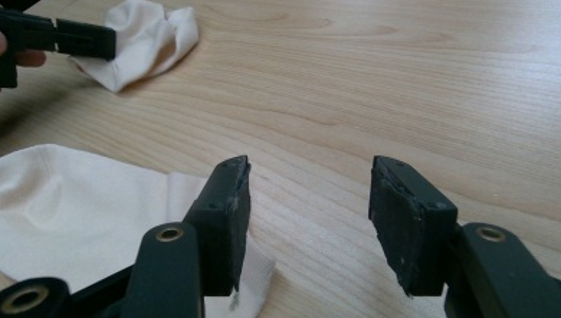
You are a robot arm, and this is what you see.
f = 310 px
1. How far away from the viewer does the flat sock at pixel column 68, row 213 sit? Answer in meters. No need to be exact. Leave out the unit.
0.19
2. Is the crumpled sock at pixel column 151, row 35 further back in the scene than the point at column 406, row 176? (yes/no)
Yes.
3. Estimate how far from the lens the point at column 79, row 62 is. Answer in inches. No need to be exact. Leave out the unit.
10
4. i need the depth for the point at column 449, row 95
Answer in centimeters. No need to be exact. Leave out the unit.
17
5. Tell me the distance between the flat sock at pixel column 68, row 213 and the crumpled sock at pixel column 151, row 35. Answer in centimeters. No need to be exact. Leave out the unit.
16
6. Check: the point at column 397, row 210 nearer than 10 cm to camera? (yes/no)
Yes.
